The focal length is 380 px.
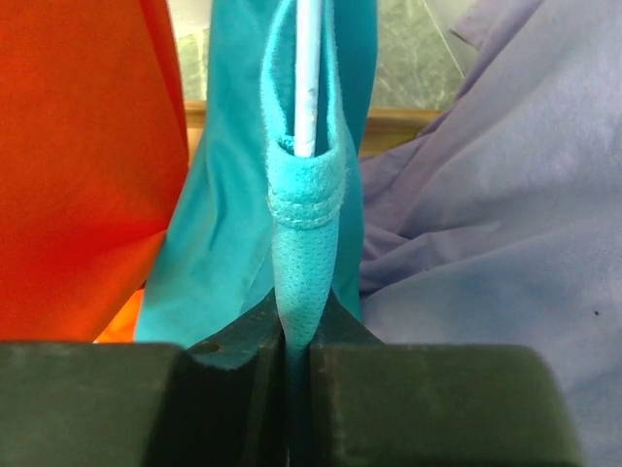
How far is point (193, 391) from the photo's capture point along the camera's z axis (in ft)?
0.128

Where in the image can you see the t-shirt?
(305,255)

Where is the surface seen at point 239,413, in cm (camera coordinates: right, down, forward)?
(-1.2, 2.7, 5.5)

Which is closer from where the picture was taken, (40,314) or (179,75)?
(40,314)

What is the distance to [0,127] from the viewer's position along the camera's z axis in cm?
19.1

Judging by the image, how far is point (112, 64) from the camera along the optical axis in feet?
0.775

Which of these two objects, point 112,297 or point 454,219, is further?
point 454,219

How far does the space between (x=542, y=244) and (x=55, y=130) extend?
0.281 meters

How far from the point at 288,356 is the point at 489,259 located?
0.637 ft

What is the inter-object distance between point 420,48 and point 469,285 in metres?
0.425

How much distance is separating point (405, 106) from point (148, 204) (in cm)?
37.1

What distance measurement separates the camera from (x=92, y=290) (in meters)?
0.304

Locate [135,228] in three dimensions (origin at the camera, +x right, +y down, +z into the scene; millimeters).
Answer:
(-158, -3, 328)

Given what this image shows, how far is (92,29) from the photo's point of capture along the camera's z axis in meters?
0.214

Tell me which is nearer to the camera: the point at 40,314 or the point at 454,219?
the point at 40,314

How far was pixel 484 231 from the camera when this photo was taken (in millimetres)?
318

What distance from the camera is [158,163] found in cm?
32.1

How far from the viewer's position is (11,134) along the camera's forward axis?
0.647ft
